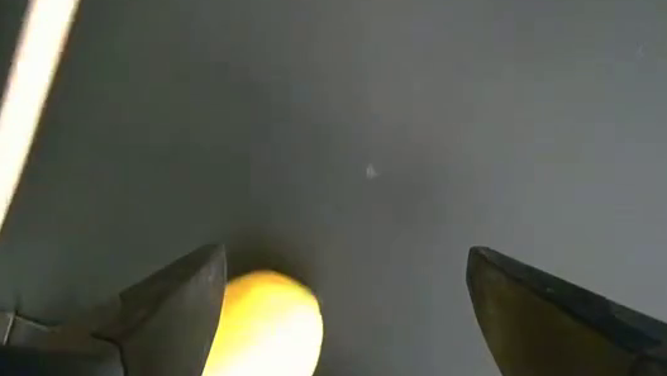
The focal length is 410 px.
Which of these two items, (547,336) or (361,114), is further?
(361,114)

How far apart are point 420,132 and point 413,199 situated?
3.1 centimetres

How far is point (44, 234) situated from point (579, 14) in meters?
0.26

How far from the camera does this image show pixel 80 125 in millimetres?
179

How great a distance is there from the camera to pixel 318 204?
18.8 cm

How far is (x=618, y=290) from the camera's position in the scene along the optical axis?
0.654ft

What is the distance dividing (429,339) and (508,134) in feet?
0.34

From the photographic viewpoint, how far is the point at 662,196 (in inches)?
7.63

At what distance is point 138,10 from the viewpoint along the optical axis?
174 mm

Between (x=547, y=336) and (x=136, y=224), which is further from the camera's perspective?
(x=136, y=224)

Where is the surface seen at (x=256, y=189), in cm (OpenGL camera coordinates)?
(-3.6, -0.1, -18.6)

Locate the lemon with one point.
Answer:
(263,347)

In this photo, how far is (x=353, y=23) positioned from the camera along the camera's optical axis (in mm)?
179

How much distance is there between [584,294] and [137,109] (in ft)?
0.58

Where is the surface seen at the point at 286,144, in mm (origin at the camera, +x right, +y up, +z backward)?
(-21, 19, -184)

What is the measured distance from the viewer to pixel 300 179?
0.611ft

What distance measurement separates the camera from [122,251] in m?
0.19
